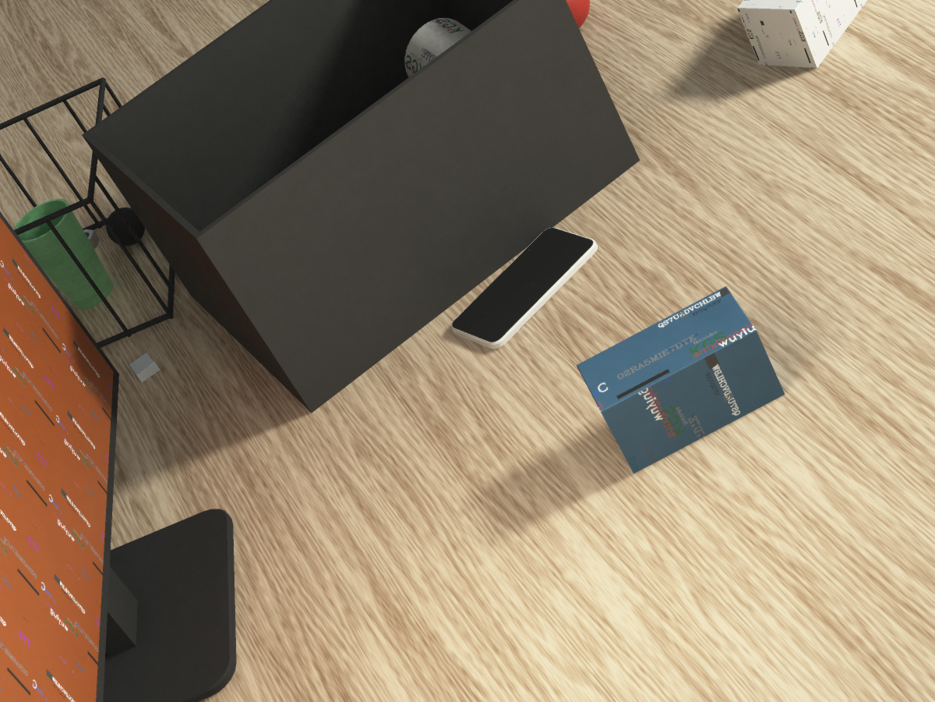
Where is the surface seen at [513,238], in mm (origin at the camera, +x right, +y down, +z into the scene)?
(44, -106, 1846)

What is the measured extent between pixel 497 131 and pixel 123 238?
1.796 ft

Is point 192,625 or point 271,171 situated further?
point 271,171

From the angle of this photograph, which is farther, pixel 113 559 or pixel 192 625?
pixel 113 559

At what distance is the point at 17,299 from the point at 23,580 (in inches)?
12.18

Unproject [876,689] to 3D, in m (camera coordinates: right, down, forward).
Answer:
(0.277, 0.228, 1.320)

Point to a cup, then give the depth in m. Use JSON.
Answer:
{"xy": [61, 258], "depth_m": 2.063}

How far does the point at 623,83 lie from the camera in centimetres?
199.3

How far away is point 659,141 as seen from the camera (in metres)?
1.89

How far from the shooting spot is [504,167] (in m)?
1.81

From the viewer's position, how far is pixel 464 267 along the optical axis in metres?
1.83

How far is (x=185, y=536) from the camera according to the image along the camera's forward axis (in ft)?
5.71

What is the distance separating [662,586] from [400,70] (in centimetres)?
78.4

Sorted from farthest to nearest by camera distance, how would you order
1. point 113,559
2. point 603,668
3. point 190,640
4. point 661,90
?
point 661,90
point 113,559
point 190,640
point 603,668

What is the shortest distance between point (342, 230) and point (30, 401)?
31.7cm

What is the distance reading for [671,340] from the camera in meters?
1.55

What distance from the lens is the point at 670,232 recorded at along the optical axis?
5.842 feet

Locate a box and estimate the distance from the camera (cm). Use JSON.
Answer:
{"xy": [681, 379], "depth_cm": 152.9}

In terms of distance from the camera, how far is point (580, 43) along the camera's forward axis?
1796mm
